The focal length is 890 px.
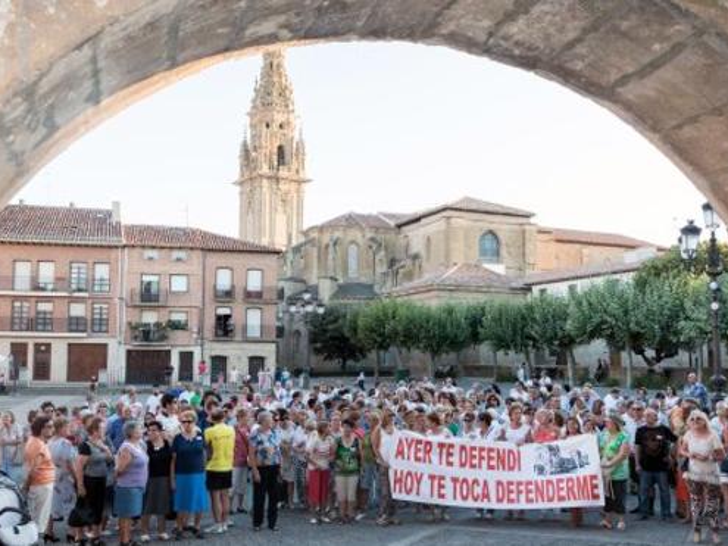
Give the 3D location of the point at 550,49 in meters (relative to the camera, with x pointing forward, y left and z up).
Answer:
(3.07, -0.64, 0.77)

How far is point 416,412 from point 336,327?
53.8 m

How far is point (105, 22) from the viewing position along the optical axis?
6.54ft

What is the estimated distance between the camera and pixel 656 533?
36.9 ft

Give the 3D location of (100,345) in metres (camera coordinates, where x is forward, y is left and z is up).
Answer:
(54.73, 16.26, -4.45)

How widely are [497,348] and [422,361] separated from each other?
10.3 m

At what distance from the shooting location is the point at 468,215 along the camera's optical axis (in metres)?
69.4

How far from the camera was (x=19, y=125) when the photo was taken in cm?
207

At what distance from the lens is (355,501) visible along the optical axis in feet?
41.6

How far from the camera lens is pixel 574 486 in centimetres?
1195

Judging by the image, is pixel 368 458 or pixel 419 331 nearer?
pixel 368 458

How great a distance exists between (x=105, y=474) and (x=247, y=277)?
158 ft

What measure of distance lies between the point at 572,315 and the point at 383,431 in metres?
34.4

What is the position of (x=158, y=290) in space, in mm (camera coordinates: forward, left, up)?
(56196, 13051, -1120)

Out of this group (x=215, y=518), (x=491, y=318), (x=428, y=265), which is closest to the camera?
(x=215, y=518)

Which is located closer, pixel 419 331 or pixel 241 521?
pixel 241 521

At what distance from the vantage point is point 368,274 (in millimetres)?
76444

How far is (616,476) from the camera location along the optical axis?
11867 mm

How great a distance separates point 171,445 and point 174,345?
46.2m

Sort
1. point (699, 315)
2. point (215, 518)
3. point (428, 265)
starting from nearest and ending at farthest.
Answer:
point (215, 518)
point (699, 315)
point (428, 265)

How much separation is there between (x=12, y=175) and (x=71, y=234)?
54.8m

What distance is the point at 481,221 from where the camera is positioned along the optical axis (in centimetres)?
6971
